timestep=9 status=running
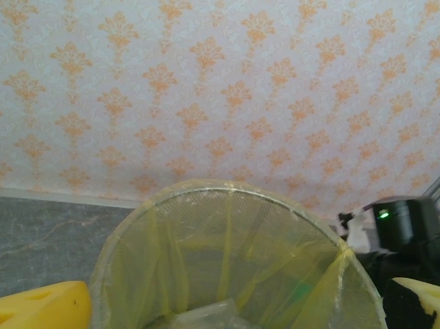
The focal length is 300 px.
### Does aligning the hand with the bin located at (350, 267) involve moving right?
yes

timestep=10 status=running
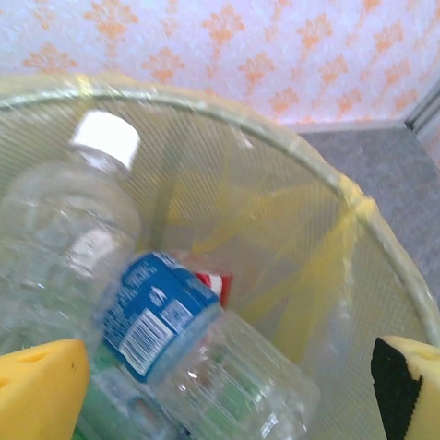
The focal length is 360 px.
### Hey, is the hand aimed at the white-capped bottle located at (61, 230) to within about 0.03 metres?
no

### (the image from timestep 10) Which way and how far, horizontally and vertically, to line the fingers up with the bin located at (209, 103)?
left 0.010 metres, then up 0.045 metres

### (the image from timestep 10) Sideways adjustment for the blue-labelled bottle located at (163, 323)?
left 0.032 metres

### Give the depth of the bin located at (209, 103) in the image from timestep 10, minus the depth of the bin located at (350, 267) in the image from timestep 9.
-0.129 metres

